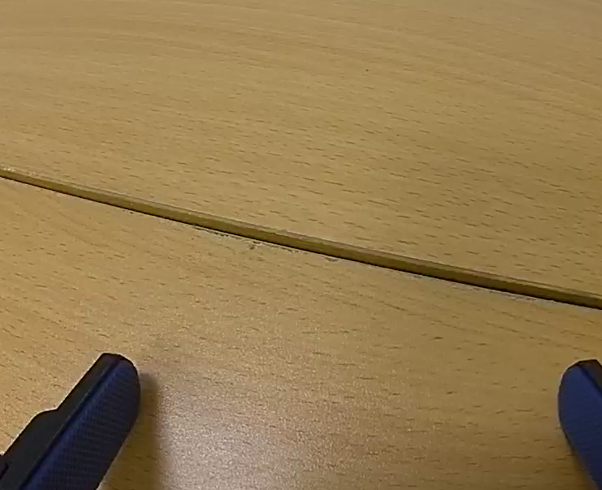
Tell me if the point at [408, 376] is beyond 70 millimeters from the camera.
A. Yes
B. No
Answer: A
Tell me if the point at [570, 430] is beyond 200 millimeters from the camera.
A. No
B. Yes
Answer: A
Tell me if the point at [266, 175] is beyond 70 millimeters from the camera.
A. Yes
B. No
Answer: A
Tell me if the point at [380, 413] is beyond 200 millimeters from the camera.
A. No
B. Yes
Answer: A
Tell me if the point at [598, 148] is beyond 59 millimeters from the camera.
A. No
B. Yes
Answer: B
